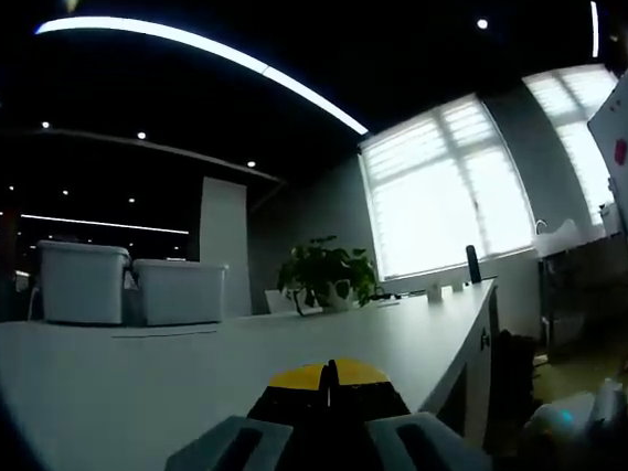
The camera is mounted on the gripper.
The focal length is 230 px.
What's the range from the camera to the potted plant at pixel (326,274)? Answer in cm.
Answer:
89.5 centimetres
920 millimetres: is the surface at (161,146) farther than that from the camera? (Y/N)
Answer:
Y
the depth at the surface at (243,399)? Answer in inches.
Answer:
5.8 inches
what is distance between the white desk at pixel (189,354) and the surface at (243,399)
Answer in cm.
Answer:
22.0 centimetres
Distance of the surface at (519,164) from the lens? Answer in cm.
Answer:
144.9 centimetres
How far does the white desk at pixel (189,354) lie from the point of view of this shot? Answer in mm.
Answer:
300 millimetres
